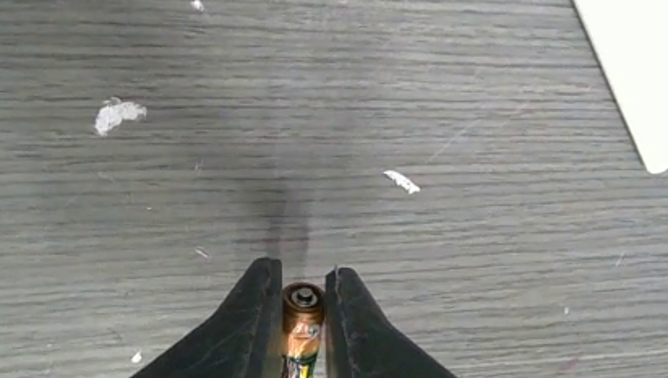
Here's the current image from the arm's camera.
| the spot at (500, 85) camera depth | 157 millimetres. |
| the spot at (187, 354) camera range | 93 millimetres. |
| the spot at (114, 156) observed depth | 142 millimetres. |
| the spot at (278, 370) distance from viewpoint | 143 millimetres. |
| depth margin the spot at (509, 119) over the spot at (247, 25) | 26 millimetres. |
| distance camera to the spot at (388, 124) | 154 millimetres. |
